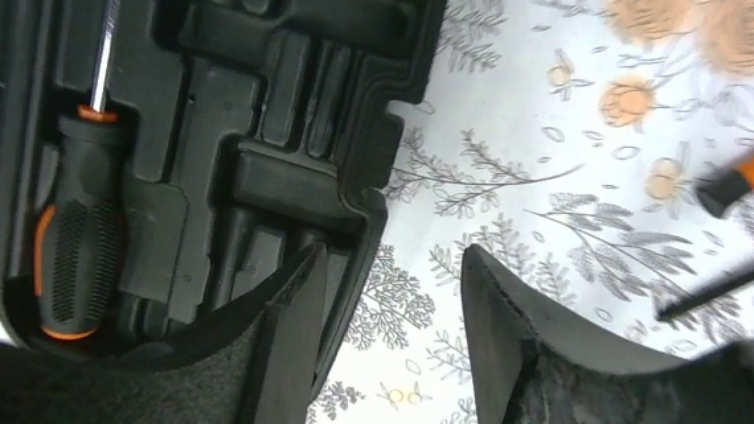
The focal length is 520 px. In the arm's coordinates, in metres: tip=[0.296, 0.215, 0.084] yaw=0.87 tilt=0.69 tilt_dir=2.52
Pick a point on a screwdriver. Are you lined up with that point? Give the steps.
Screwdriver: at (80, 237)
Going straight down, the gripper lands at: (406, 200)
Offset right in the picture ≈ -0.127 m
Offset up in the picture ≈ -0.009 m
Picture right, in the arm's axes = (cos(yaw), sin(yaw)) = (cos(0.87), sin(0.87)) = (0.645, 0.764)
Picture up, in the arm's axes = (-sin(yaw), cos(yaw)) = (-0.764, 0.645)
Move = offset right · picture right + offset up · picture up = -0.127 · (0.645, 0.764) + (-0.009) · (-0.764, 0.645) = (-0.075, -0.103) m
Target = tip + move = (0.296, 0.215) + (-0.075, -0.103) = (0.221, 0.112) m
Distance to move = √((-0.075)² + (-0.103)²) = 0.127 m
Lined up (within 0.02 m)? 0.127 ≥ 0.02, so no
